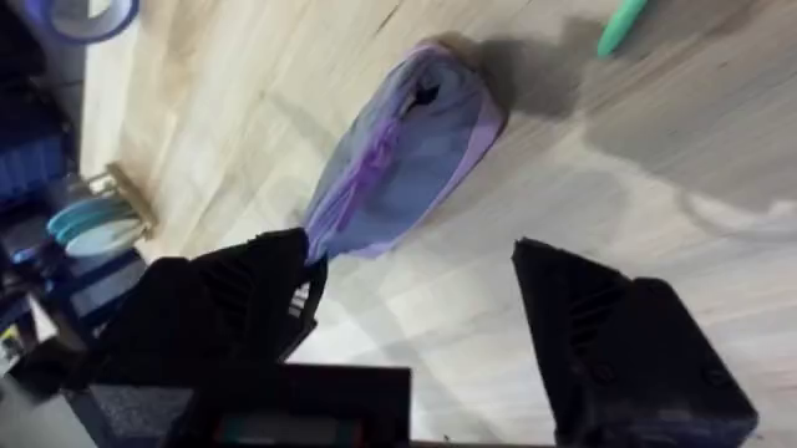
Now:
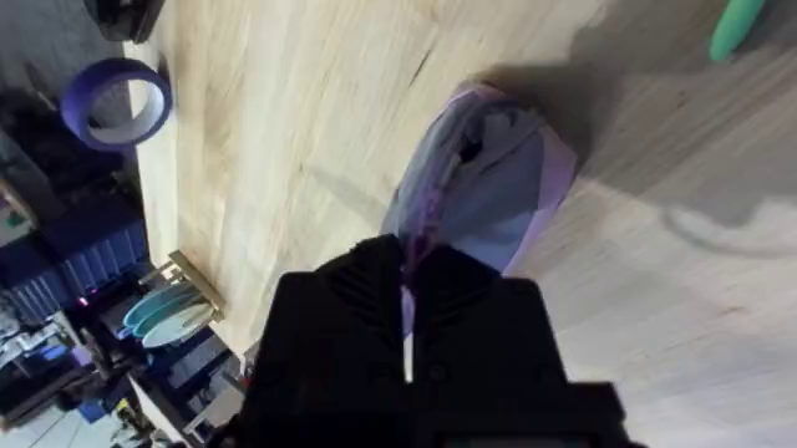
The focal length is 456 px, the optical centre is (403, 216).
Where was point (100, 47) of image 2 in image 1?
out of view
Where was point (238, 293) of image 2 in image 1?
[174, 212]
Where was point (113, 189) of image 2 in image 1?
[30, 97]
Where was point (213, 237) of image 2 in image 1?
[157, 152]
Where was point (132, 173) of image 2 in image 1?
[56, 81]
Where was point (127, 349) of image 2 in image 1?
[22, 273]
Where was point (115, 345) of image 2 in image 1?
[9, 267]
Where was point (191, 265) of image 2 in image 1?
[127, 179]
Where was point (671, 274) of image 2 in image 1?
[553, 219]
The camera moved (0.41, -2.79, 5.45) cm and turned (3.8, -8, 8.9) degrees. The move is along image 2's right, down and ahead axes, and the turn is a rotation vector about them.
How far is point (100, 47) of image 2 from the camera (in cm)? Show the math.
Match in image 1: out of view, so can't triangulate
Estimated depth ≈ 285.1 cm
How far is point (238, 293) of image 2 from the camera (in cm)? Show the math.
Match in image 1: (174, 212)
Lens distortion: small
Without the rotation = (174, 212) rotated by (-3.8, 8, -8.9) degrees = (252, 270)
Parallax in y = 270 − 293 = -23 px
Pixels from centre = 270 − 216 = 54 px
Depth = (focal length × move down − pixels from centre × move ahead) / parallax = (456 × (-2.79) − 54 × 5.45) / (-23) = (-1272.24 − 294.3) / (-23) = -1566.54 / (-23) = 68.1 cm
